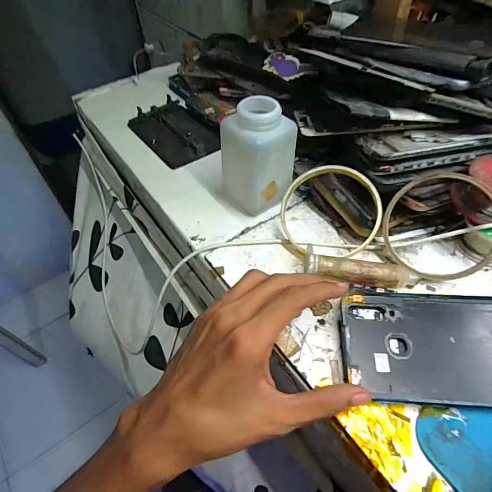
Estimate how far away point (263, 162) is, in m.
0.278
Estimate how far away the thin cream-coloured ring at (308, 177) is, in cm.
28.9
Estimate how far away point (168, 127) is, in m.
0.397
